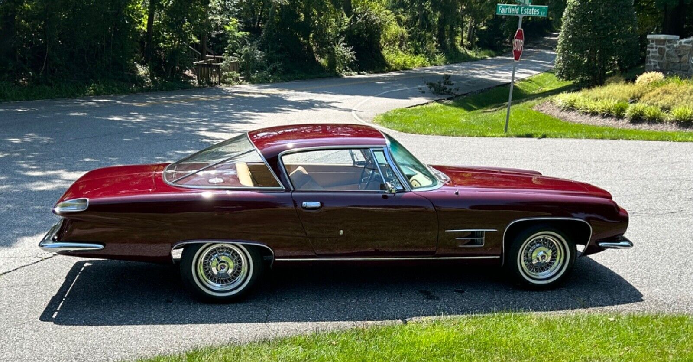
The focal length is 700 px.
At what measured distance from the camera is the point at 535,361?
438cm

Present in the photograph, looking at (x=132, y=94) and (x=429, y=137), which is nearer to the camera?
(x=429, y=137)

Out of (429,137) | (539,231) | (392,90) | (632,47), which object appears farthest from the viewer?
(392,90)

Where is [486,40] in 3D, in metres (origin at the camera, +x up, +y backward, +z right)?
(12.91, -64.25, 12.89)

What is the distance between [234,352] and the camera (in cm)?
453

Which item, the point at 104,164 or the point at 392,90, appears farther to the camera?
the point at 392,90

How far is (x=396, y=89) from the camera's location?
2900 cm

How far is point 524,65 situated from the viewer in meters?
47.8

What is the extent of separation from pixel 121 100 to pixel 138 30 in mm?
6224

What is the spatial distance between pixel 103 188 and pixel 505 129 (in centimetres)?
1197

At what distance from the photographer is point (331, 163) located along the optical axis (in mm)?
6109

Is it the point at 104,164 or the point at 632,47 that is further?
the point at 632,47

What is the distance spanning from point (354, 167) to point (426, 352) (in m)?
1.91

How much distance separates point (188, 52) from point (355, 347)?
80.0ft

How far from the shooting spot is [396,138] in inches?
603

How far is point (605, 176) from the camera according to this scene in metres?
10.8

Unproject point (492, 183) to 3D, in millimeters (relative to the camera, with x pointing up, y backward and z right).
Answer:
(-19, -6172, 1296)

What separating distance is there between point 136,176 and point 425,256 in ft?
8.55

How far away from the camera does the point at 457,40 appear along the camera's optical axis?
61.4m

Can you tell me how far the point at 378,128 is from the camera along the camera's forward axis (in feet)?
56.6

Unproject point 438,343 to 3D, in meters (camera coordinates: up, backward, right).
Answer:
(-1.08, -4.62, 0.61)

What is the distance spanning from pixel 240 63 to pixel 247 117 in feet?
43.1

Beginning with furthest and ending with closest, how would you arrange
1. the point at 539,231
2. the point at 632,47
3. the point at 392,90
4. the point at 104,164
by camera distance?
the point at 392,90 > the point at 632,47 > the point at 104,164 > the point at 539,231
